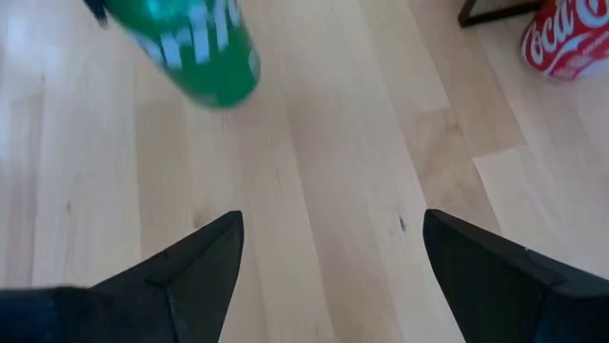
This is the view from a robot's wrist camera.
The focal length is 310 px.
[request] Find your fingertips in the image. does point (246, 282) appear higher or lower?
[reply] lower
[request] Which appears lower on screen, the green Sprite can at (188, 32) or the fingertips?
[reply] the fingertips
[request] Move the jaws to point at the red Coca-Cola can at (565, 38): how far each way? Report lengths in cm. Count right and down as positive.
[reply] 18.4, -6.8
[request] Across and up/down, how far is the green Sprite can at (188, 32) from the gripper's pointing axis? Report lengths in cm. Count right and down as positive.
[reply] -7.0, -6.7
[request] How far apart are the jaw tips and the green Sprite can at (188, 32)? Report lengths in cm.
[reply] 12.3
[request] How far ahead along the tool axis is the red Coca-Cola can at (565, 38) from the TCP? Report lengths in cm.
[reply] 15.3
